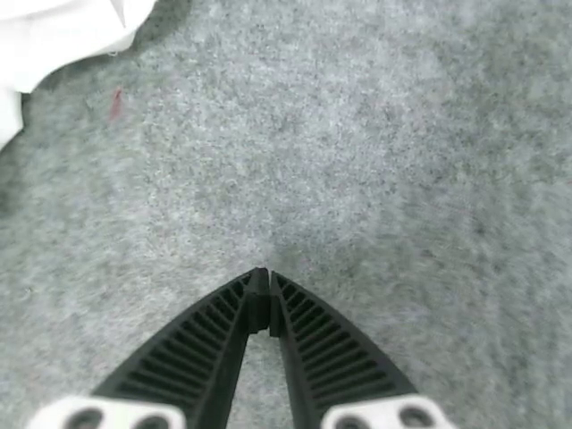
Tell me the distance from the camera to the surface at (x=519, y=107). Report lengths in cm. 14.2
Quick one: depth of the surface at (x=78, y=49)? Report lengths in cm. 14.4
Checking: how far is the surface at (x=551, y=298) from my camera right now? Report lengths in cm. 13.4
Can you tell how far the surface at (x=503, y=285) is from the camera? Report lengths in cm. 13.5
